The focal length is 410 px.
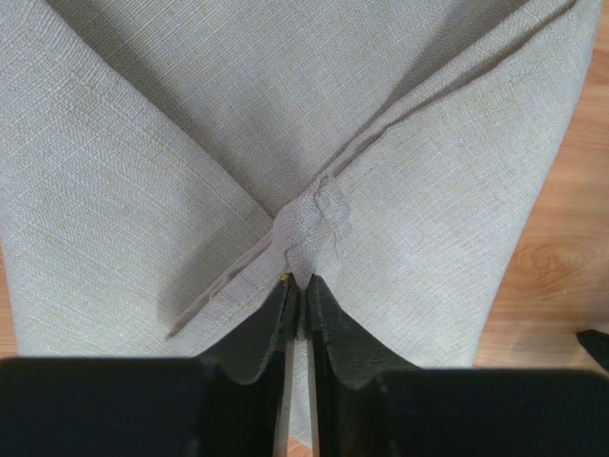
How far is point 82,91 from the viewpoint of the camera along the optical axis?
0.412ft

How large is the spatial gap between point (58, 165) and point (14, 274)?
0.163 ft

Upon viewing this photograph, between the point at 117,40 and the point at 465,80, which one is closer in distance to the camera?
the point at 117,40

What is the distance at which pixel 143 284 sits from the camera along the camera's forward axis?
0.566ft

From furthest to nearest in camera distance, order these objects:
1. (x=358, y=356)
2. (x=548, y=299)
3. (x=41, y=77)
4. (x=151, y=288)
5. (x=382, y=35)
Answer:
(x=548, y=299) > (x=151, y=288) > (x=382, y=35) > (x=41, y=77) > (x=358, y=356)

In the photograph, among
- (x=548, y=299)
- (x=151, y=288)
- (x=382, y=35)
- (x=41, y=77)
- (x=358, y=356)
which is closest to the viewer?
(x=358, y=356)

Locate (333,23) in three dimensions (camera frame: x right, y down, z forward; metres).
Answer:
(0.010, -0.072, 0.146)

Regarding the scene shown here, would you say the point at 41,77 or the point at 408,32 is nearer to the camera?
the point at 41,77

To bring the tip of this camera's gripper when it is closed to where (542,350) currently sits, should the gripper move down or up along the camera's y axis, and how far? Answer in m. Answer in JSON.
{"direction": "down", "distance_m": 0.059}

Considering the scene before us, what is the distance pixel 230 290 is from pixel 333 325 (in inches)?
3.38

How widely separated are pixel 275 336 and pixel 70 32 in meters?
0.104

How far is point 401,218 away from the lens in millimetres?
185

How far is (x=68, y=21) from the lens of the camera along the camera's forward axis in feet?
0.422

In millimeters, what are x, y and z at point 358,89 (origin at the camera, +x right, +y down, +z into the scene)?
(21, -53, 159)

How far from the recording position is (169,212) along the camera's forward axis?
159mm

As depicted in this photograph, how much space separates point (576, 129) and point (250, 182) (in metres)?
0.152

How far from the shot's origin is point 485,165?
0.175m

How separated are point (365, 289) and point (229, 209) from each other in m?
0.079

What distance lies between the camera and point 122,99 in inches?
5.18

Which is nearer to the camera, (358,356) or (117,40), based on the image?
(358,356)

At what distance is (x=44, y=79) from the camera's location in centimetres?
12.1

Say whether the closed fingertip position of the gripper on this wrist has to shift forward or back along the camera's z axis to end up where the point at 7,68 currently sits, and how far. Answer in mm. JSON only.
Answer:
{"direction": "back", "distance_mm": 31}

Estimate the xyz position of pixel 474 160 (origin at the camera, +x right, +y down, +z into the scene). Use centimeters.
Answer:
(7.2, -2.9, 17.4)

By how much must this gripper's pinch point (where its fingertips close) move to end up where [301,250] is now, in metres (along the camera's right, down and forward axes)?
(0.000, -0.013, -0.001)

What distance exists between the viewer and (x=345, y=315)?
104mm

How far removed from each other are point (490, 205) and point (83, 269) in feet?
0.569

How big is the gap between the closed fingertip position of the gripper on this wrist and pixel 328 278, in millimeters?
32
